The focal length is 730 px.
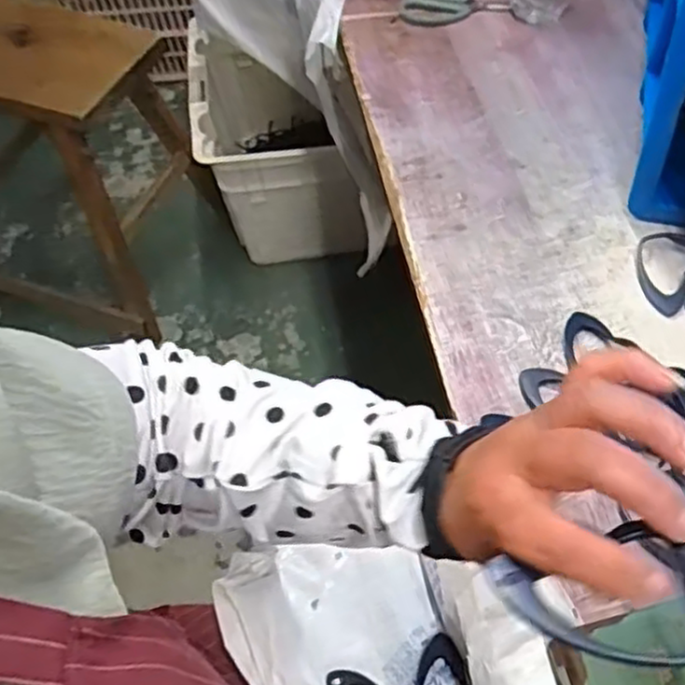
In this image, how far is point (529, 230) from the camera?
626mm

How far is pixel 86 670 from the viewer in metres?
0.260

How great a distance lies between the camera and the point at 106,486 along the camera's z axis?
0.336 meters

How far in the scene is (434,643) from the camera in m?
0.518

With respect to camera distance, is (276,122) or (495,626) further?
(276,122)

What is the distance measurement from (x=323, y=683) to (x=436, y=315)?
0.924 ft

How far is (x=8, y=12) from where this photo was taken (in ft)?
4.018

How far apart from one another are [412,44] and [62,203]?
1108 mm

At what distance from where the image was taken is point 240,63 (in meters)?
1.584

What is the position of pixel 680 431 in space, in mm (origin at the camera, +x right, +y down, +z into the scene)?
(120, 31, 239)

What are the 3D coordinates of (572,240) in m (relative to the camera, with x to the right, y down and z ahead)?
(0.207, -0.090, 0.616)

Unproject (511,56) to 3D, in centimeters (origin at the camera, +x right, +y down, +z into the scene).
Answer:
(18.8, -30.6, 76.3)

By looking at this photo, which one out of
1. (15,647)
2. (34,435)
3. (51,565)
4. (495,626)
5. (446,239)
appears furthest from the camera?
(446,239)

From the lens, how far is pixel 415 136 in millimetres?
697

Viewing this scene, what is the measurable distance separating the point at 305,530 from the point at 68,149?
0.991 metres

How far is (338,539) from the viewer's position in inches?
14.95

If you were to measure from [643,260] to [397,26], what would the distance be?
1.278 feet

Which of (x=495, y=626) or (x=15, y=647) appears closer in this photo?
(x=15, y=647)

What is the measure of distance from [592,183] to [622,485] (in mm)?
481

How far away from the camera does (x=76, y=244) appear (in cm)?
173.0

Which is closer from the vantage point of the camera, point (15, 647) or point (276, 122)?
point (15, 647)

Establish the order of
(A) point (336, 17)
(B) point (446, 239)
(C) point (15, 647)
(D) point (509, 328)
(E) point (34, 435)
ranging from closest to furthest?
(C) point (15, 647) < (E) point (34, 435) < (D) point (509, 328) < (B) point (446, 239) < (A) point (336, 17)

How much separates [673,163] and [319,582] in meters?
0.459
